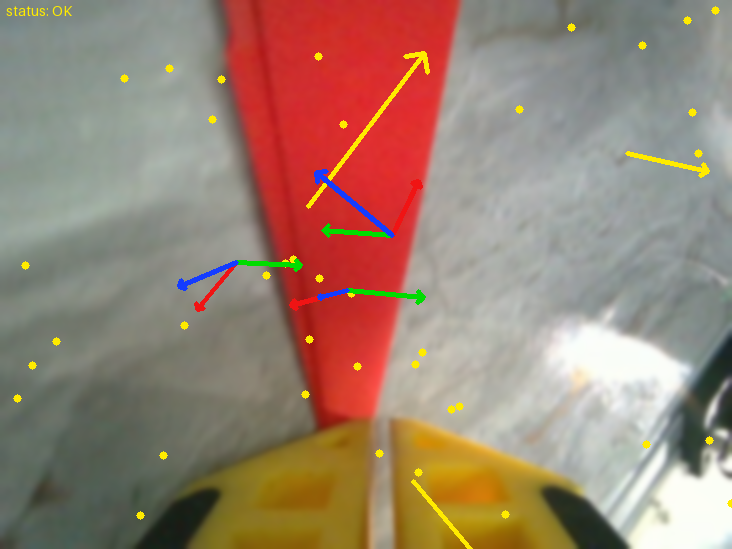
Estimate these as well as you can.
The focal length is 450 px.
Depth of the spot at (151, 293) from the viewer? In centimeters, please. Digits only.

6.1

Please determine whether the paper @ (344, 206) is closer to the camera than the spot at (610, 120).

yes

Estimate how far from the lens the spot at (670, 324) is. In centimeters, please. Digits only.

19.3

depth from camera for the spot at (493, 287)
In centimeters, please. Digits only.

10.8

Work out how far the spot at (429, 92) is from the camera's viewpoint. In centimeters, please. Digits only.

8.0

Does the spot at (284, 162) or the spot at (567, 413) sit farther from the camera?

spot at (567, 413)

